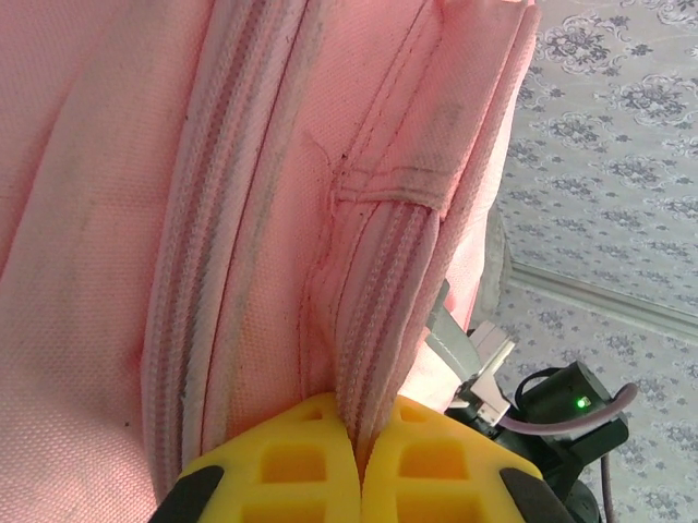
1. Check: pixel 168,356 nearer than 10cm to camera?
Yes.
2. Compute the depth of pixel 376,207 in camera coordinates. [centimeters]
8.1cm.
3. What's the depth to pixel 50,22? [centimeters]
8.0cm.
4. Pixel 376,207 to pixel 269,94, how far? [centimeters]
2.8cm.
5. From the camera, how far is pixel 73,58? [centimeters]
8.0cm.
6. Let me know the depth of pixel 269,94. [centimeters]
7.5cm.
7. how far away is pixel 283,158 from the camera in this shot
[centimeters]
7.9cm.
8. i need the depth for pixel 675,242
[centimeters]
56.8cm.
